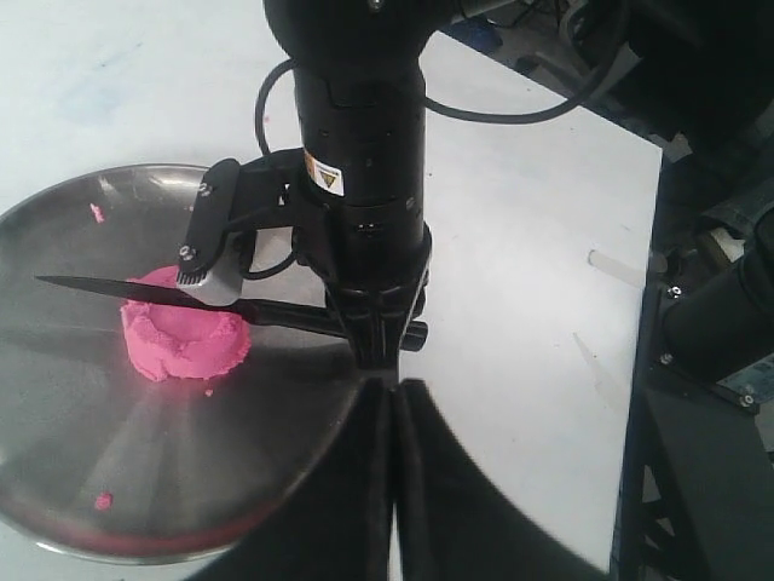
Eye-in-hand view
Query: Quick one: is the pink dough at (183, 343) under 7cm wide? (yes/no)
Result: yes
Query: distance the round steel plate at (73, 473) and the black knife at (110, 289)
Measure in centimetres. Answer in a sentence.
Result: From the round steel plate at (73, 473) to the black knife at (110, 289) it is 10.5cm.
Query: Along its longest axis, how long is the pink dough at (183, 343) (centimetres)? Tell me briefly.
Result: The estimated length of the pink dough at (183, 343) is 7.0cm.
Query: Give me the range from the camera to the black knife at (110, 289). Measure in centimetres. Answer in a sentence.
Result: From the look of it, the black knife at (110, 289) is 36.1cm from the camera.
